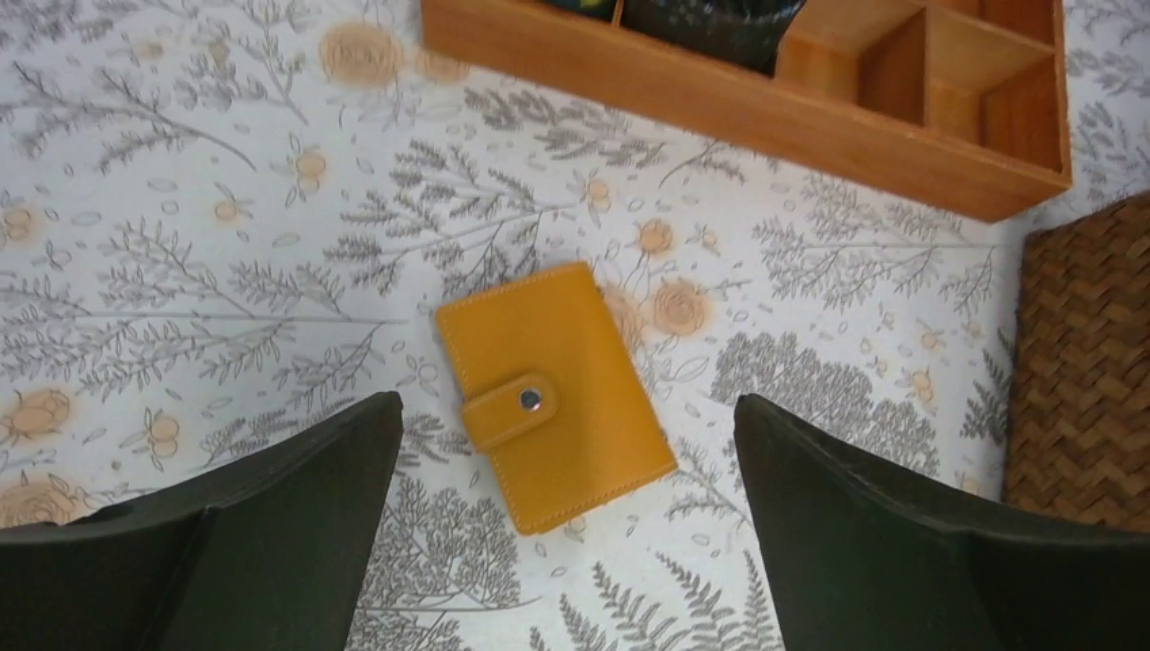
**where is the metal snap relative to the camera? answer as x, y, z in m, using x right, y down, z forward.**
(-0.020, 0.028, 0.243)

